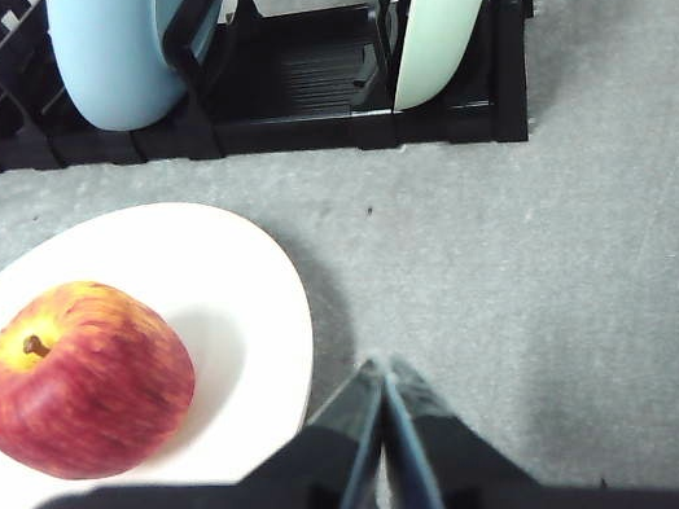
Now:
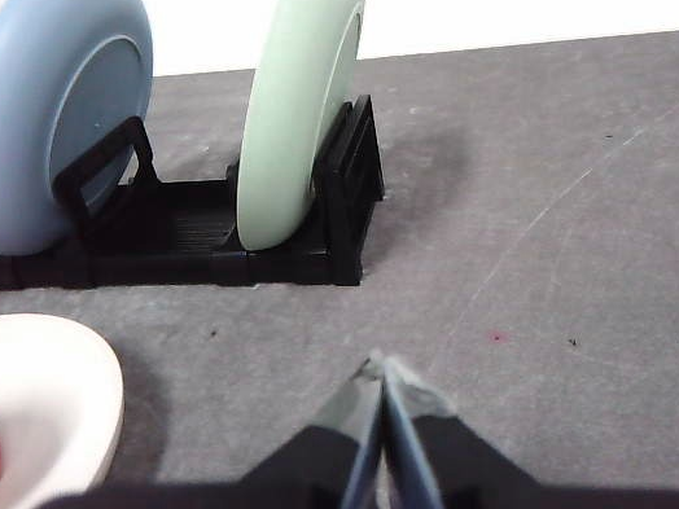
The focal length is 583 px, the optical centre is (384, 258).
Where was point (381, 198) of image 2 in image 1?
[532, 14]
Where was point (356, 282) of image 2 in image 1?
[524, 137]
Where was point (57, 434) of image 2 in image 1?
[238, 332]
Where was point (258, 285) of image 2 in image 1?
[405, 147]
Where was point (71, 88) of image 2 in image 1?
out of view
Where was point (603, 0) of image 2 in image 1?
out of view
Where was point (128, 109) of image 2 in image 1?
out of view
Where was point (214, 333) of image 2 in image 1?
[370, 210]
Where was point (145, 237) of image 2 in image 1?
[262, 91]
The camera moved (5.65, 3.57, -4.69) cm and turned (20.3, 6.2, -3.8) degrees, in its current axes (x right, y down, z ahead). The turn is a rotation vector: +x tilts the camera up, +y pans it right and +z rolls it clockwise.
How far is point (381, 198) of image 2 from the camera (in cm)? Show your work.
Match in image 1: (532, 14)
Lens distortion: small
Corrected for the turn = (532, 14) rotated by (-20.3, -6.2, 3.8) degrees = (465, 243)
Parallax in x = 465 − 381 = 84 px
Pixels from centre = 465 − 384 = 81 px
Depth = (focal length × move right − pixels from centre × move ahead) / parallax = (583 × 5.65 − 81 × (-4.69)) / 84 = (3293.95 − (-379.89)) / 84 = 3673.84 / 84 = 43.7 cm
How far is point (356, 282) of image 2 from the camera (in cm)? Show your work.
Match in image 1: (524, 137)
Lens distortion: small
Corrected for the turn = (524, 137) rotated by (-20.3, -6.2, 3.8) degrees = (458, 354)
Parallax in x = 458 − 356 = 102 px
Pixels from centre = 458 − 384 = 74 px
Depth = (focal length × move right − pixels from centre × move ahead) / parallax = (583 × 5.65 − 74 × (-4.69)) / 102 = (3293.95 − (-347.06)) / 102 = 3641.01 / 102 = 35.7 cm
